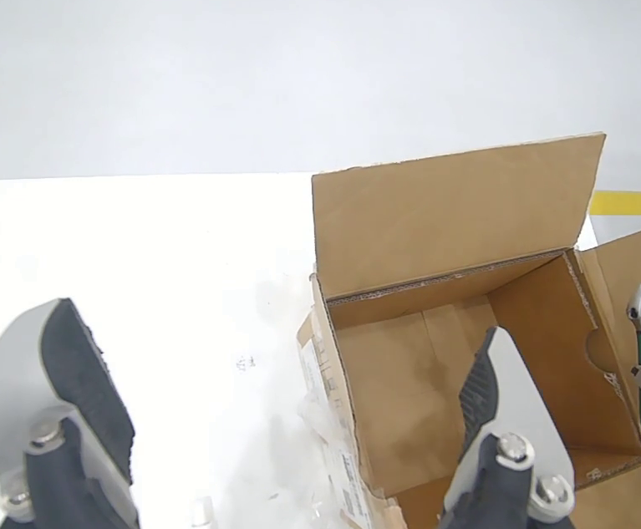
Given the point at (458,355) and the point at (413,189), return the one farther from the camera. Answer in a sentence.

Depth comparison of the point at (458,355) and the point at (413,189): the farther is the point at (458,355).

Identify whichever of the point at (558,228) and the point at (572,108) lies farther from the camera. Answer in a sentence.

Between the point at (558,228) and the point at (572,108), the one lying at greater depth is the point at (572,108).

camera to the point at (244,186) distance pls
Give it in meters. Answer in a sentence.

Relative to the camera, the point at (244,186) sits at a depth of 0.596 m.

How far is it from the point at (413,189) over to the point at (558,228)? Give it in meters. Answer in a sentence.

The distance separating the point at (413,189) and the point at (558,228) is roughly 0.193 m.

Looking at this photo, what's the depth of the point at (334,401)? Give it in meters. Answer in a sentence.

The camera's distance to the point at (334,401) comes out to 0.381 m.

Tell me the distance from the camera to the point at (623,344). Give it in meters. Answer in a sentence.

The point at (623,344) lies at roughly 0.431 m from the camera.

